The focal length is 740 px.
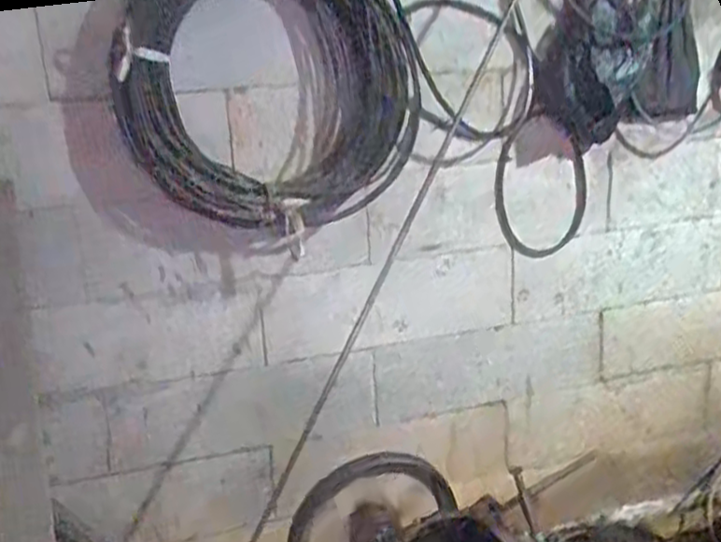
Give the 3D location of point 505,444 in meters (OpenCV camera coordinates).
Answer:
(0.366, 0.437, 1.865)

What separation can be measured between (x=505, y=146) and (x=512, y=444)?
2.486 feet

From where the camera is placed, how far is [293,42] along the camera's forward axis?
1.24m

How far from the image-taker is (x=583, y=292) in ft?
5.86

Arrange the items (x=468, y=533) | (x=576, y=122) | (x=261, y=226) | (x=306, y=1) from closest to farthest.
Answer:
1. (x=468, y=533)
2. (x=306, y=1)
3. (x=261, y=226)
4. (x=576, y=122)

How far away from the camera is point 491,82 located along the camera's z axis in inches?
59.47

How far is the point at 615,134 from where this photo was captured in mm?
1657

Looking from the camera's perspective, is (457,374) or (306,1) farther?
(457,374)

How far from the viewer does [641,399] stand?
191.8 cm

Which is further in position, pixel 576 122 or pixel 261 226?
pixel 576 122

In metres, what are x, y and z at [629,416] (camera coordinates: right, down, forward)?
(0.700, 0.377, 1.921)

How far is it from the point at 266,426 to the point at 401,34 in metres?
0.88

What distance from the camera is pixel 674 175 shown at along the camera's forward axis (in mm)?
1746

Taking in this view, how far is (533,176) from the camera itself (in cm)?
165.0

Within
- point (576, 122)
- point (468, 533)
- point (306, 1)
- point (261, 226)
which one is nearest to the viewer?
point (468, 533)

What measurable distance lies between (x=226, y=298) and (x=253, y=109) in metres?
0.44

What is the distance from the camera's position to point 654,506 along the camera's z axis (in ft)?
6.58

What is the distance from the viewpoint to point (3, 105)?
147.9cm

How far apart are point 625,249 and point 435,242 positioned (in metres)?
0.49

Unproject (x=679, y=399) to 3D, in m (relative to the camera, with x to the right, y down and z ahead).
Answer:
(0.842, 0.339, 1.953)

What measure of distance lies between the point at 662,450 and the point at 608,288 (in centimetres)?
52.1

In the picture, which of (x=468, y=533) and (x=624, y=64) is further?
(x=624, y=64)

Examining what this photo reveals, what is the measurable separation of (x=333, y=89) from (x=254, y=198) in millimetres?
259
